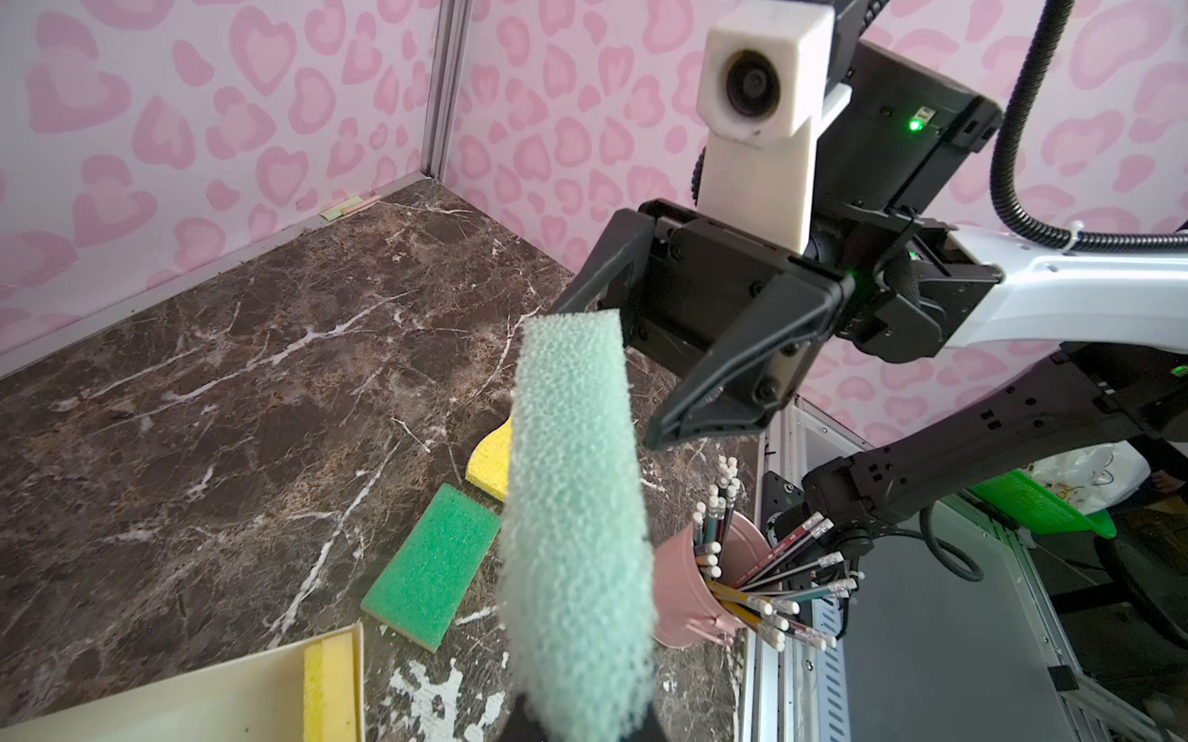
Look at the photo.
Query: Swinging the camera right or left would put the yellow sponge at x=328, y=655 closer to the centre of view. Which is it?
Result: left
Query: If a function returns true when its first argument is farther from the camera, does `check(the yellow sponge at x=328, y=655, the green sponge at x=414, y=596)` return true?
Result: no
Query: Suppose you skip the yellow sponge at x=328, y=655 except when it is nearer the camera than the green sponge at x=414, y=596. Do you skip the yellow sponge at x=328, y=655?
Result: no
